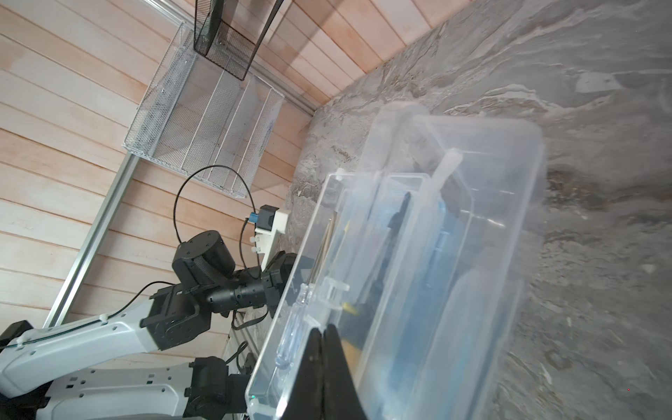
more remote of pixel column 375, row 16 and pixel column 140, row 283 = Pixel column 140, row 283
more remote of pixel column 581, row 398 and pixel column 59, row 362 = Pixel column 59, row 362
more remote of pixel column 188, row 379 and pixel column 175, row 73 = Pixel column 175, row 73
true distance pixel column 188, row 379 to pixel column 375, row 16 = 0.76 m
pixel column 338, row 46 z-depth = 0.61 m
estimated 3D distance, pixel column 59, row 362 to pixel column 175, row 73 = 0.61 m
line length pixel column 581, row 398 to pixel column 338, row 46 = 0.69 m
